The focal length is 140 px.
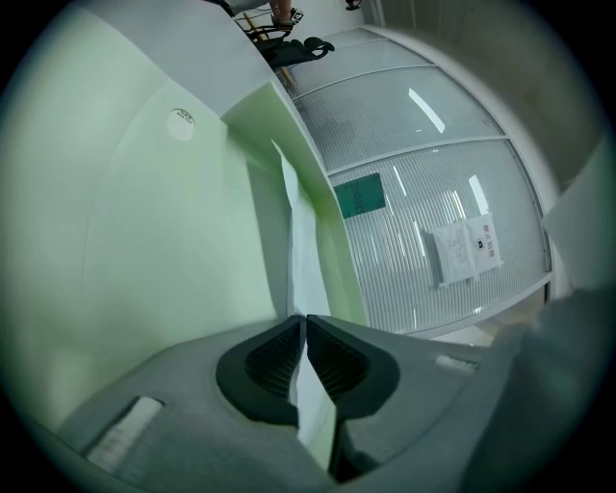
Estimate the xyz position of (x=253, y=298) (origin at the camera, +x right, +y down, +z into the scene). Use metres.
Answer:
(-0.044, 0.045, 0.114)

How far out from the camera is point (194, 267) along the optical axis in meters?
0.067

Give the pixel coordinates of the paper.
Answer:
(306, 260)

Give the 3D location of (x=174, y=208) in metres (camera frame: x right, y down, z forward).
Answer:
(-0.070, -0.020, 0.061)

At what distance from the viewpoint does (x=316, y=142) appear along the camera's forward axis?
1.046m

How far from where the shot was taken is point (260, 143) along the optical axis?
13.3 cm

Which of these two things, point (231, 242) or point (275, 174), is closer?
point (231, 242)

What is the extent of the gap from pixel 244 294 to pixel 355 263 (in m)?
0.809

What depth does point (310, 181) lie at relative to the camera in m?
0.180

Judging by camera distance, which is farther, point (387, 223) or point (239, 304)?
point (387, 223)

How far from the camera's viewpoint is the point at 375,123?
85.7 centimetres

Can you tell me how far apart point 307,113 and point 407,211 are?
4.226 feet

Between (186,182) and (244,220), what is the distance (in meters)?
0.050

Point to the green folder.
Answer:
[144, 241]

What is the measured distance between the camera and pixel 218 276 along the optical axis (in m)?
0.079

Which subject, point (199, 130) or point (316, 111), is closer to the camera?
point (199, 130)

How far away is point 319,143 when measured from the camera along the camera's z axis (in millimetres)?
1032

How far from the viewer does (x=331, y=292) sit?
0.235m

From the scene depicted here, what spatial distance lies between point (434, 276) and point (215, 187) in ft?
3.290
